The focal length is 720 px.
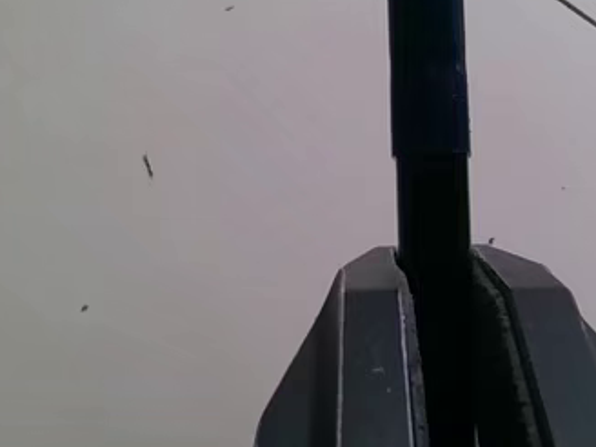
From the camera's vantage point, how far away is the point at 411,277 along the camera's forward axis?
0.284ft

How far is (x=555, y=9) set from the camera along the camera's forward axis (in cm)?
17.9

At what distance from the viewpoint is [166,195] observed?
149 mm

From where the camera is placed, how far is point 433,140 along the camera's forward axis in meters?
0.085

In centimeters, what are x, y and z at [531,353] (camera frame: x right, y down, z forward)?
(2.2, 1.2, 6.7)

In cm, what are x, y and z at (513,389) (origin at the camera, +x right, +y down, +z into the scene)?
(2.0, 1.6, 6.7)

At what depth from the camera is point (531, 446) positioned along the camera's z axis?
0.203ft

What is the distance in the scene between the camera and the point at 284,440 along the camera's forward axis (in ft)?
0.212

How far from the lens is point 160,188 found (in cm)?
15.0

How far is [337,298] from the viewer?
0.267 feet

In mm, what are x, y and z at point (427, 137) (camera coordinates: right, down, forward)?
(16, -10, 86)

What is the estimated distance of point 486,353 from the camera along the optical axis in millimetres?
77
